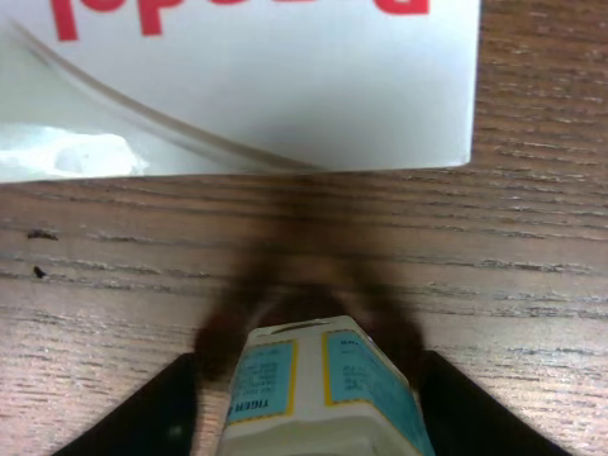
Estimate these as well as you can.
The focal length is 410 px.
Prompt: Which one's nearer, the spot at column 379, row 204 or the spot at column 115, row 58?
Response: The spot at column 115, row 58

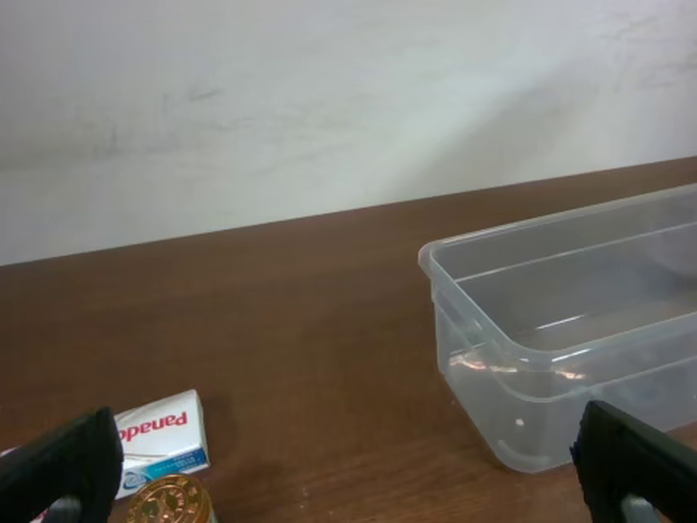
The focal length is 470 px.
Prompt: Which one's nearer, the spot at column 138, row 362 or the spot at column 163, row 305?
Response: The spot at column 138, row 362

